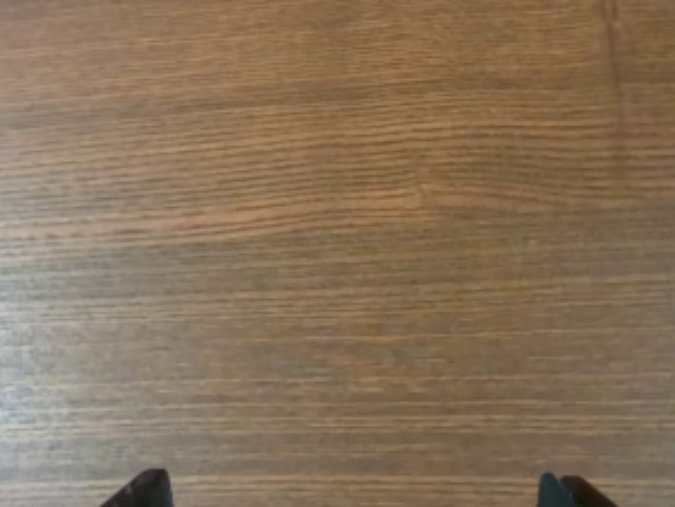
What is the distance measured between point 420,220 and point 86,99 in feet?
0.456

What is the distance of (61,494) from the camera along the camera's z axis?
259 millimetres

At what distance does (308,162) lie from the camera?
273 mm

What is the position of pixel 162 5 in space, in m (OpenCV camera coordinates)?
(-0.070, -0.099, 0.292)

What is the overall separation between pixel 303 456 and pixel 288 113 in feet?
0.413

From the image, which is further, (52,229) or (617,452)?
(52,229)

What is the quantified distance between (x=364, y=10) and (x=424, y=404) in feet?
0.499

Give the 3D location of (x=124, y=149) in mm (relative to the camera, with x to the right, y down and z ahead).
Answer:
(-81, -40, 282)

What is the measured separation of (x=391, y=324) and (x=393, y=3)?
12.5 centimetres

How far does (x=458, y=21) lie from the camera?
0.278m

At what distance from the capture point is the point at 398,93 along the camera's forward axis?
0.901ft

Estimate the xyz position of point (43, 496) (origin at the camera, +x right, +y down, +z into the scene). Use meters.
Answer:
(-0.102, 0.085, 0.259)

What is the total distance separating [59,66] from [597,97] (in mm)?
209

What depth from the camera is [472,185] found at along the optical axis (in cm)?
26.5

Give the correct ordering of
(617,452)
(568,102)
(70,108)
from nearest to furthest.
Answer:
(617,452) → (568,102) → (70,108)

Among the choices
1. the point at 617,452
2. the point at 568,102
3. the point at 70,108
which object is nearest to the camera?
the point at 617,452

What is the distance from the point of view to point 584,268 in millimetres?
254

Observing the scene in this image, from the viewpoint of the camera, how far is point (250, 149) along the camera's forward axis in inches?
10.88

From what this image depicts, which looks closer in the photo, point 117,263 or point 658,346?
point 658,346

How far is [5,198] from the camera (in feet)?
0.929

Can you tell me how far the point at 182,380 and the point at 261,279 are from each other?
1.77 inches

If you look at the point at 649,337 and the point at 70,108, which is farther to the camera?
the point at 70,108

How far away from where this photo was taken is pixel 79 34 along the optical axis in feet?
0.964
